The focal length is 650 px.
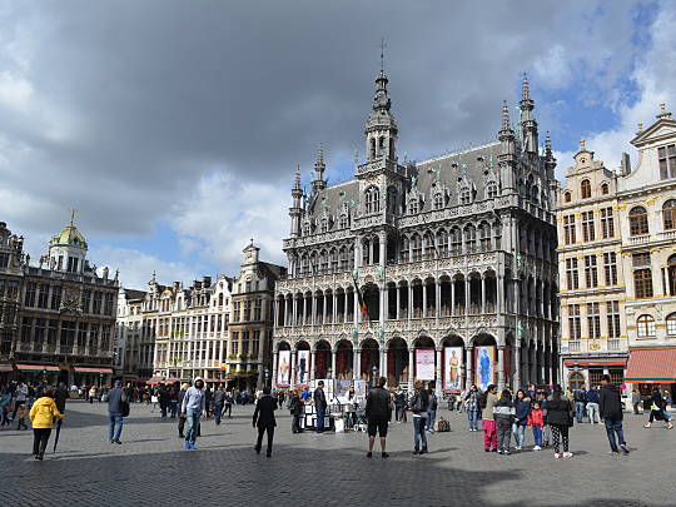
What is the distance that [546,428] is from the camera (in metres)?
25.5

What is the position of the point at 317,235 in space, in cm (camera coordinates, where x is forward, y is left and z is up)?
(6805, 217, 184)

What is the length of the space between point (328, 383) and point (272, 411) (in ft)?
43.3

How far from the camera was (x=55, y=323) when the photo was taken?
7263cm

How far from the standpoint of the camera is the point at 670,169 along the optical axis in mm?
41949

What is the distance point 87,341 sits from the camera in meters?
74.5

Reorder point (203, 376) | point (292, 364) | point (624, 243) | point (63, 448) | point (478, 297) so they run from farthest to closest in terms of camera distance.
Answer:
point (203, 376) → point (292, 364) → point (478, 297) → point (624, 243) → point (63, 448)

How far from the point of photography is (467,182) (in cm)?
5700

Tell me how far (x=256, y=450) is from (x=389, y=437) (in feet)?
22.5

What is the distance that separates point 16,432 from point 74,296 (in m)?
55.3

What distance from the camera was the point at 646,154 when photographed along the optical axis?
4310 cm

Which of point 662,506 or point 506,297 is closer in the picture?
point 662,506

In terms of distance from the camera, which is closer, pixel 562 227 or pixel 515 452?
pixel 515 452

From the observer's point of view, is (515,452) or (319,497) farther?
(515,452)

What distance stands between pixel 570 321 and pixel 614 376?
4.90 m

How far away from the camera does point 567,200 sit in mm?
47664

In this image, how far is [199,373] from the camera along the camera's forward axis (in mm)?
78996

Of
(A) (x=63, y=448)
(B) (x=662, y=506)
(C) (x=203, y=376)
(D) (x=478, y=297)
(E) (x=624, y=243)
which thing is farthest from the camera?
(C) (x=203, y=376)

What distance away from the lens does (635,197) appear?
142ft

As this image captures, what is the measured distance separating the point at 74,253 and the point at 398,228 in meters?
40.9

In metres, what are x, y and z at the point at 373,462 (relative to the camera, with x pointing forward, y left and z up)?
(15.45, -0.85, -4.99)

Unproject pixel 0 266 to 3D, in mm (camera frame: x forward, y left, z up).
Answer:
(68723, 35998, -1336)

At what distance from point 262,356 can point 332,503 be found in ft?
206
